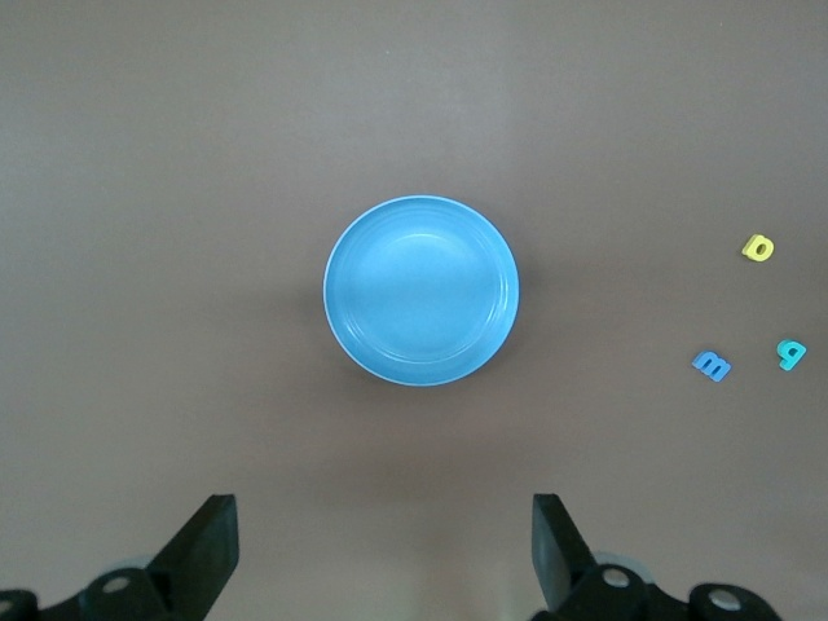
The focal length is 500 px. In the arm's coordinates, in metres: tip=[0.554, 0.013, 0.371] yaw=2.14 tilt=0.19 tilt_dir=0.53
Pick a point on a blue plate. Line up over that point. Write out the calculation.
Blue plate: at (421, 290)
Spot straight below the gripper: (409, 276)
Gap right in the picture ≈ 0.012 m
Gap up in the picture ≈ -0.015 m
Picture right, in the arm's axes = (cos(yaw), sin(yaw)) = (cos(2.14), sin(2.14)) = (-0.539, 0.842)
Picture up, in the arm's axes = (-sin(yaw), cos(yaw)) = (-0.842, -0.539)
Move = gap right * picture right + gap up * picture up = 0.012 * (-0.539, 0.842) + (-0.015) * (-0.842, -0.539) = (0.006, 0.018) m
New position = tip + move = (0.554, 0.013) + (0.006, 0.018) = (0.560, 0.031) m
Length of the move = sqrt(0.006^2 + 0.018^2) = 0.019 m
Lined up before moving (within 0.02 m)? 0.019 < 0.02, so yes
